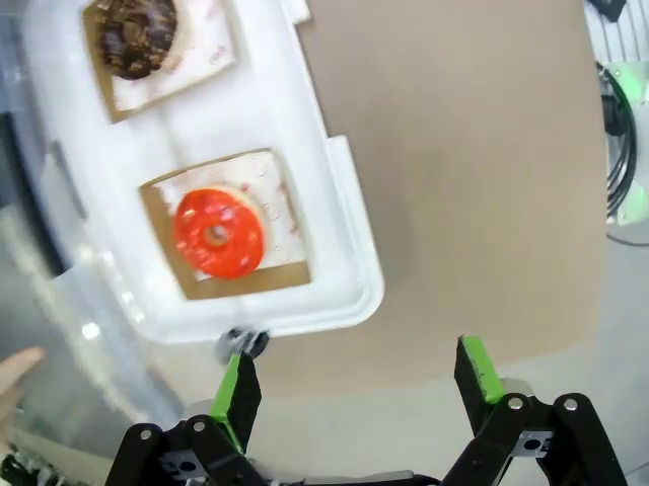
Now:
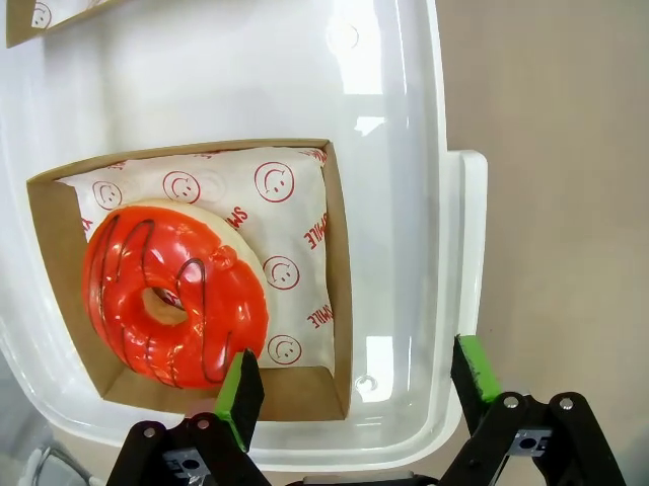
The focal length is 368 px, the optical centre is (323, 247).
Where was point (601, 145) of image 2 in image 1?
[437, 108]
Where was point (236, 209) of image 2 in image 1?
[243, 183]
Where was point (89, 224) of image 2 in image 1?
[171, 204]
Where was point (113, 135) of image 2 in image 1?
[177, 159]
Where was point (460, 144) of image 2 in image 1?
[343, 131]
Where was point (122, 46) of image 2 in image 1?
[171, 115]
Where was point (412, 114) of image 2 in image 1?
[310, 124]
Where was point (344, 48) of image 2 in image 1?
[273, 100]
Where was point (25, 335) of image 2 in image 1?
[135, 281]
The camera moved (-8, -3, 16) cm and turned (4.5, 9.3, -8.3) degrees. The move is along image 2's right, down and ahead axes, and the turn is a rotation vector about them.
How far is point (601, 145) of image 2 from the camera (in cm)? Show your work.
Match in image 1: (437, 108)
Lens distortion: too large to triangulate
Estimated depth: about 14.5 cm
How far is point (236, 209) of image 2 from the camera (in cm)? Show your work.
Match in image 1: (243, 183)
Lens distortion: small
Corrected for the turn = (243, 183) rotated by (-4.5, -9.3, 8.3) degrees = (188, 194)
Disparity in x = 188 - 236 = -48 px
Pixels from centre = 188 - 323 = -135 px
Depth = (focal length * move right - pixels from centre * move ahead) / disparity = (368 * (-8) - (-135) * 16) / (-48) = (-2944 - (-2160)) / (-48) = -784 / (-48) = 16.3 cm
